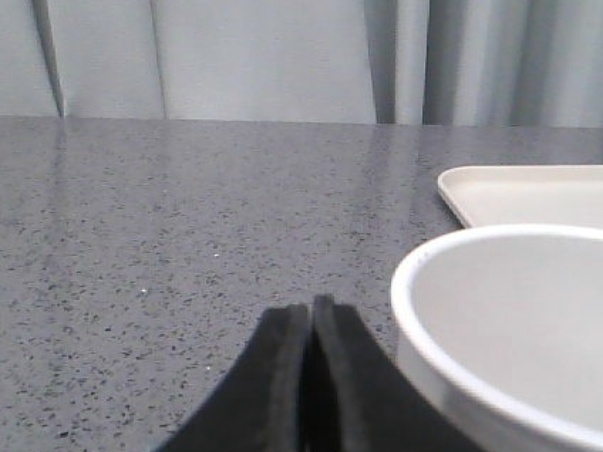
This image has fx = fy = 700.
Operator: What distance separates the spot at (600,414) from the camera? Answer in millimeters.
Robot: 198 millimeters.
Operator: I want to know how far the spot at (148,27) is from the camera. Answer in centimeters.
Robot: 55.7 centimeters.
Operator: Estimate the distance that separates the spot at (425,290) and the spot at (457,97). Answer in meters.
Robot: 0.464 meters.
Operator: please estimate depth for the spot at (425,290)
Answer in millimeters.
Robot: 172 millimeters.
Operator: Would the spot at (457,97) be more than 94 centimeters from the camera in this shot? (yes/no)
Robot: No.
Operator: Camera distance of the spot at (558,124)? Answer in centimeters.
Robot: 62.0 centimeters.
